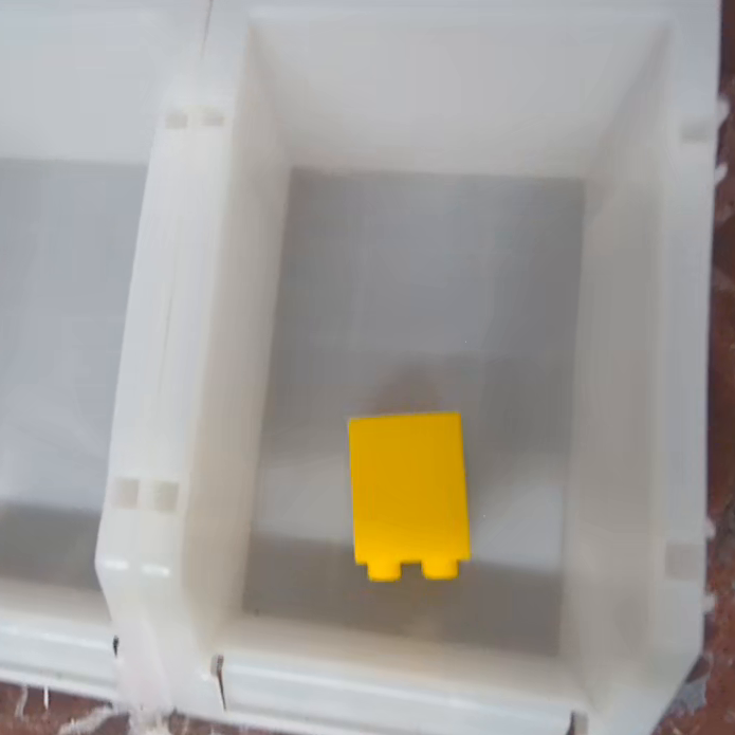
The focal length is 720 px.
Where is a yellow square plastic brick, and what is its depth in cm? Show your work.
Position in the image: (410, 512)
Edges: (352, 500), (465, 495)
Span in pixels = √((465 - 352)² + (500 - 495)²) = 113 px
Physical span ≈ 3.1 cm
Distance from the camera = focal length · physical span / span in pixels = 720 · 3.1 / 113 = 19.8 cm
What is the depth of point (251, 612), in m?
0.23
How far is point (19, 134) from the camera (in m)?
0.26
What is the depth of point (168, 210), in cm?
17.6
